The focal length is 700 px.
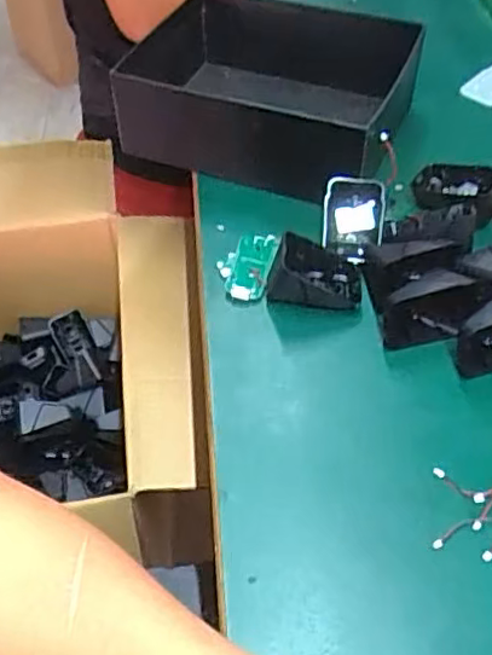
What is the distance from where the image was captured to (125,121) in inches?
24.02

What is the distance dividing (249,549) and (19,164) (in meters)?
0.601

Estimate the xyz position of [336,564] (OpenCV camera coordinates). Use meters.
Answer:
(0.052, 0.136, 0.410)

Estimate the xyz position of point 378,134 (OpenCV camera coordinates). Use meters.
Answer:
(0.104, -0.151, 0.547)

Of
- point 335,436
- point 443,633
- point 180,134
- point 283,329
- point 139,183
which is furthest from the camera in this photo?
point 139,183

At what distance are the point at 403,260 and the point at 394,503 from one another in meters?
0.174

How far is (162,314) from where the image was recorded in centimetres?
73.6

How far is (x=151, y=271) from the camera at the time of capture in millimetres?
751

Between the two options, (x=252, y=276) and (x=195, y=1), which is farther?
(x=195, y=1)

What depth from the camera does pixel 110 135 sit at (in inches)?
36.50

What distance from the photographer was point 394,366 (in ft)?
1.628

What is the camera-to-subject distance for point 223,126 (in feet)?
1.857

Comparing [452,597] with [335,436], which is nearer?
[452,597]

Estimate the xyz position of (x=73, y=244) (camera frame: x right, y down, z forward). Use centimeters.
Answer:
(-19.9, -9.5, 78.7)

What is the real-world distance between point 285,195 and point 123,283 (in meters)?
0.231

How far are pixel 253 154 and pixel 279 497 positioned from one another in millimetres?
289

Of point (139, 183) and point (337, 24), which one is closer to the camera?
point (337, 24)

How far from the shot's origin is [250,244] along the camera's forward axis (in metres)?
0.555

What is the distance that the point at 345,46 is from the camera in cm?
65.3

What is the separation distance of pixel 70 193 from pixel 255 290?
0.398 metres

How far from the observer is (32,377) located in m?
0.843

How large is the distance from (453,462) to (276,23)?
435 millimetres

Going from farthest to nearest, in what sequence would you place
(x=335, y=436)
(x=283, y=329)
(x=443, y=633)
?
(x=283, y=329) → (x=335, y=436) → (x=443, y=633)
